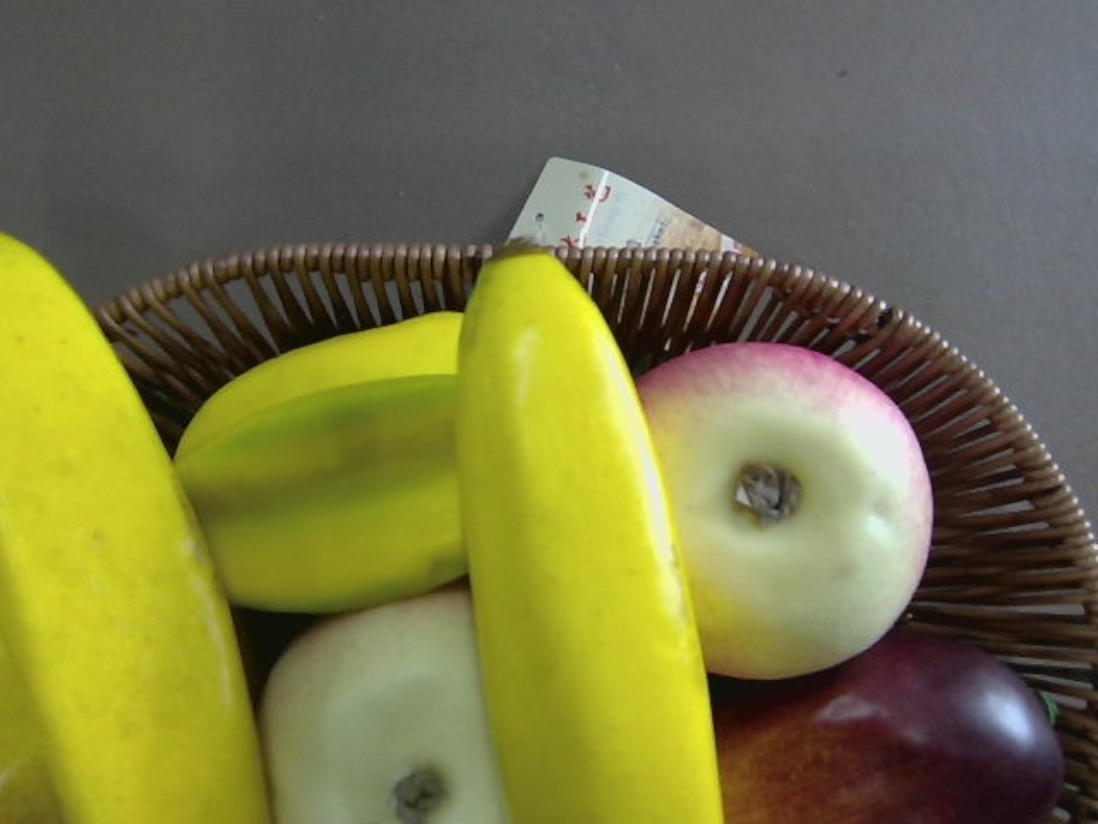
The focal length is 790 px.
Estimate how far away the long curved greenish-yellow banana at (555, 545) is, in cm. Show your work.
True size ~ 3.7 cm
Edges: (469, 558), (670, 529)
Size in the image = sqrt((670 - 469)**2 + (558 - 529)**2) = 203 px
Depth = focal length * true size / size in the image = 790 * 3.7 / 203 = 14.4 cm
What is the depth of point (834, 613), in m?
0.166
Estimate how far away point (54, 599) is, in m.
0.143
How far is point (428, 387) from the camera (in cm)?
17.6
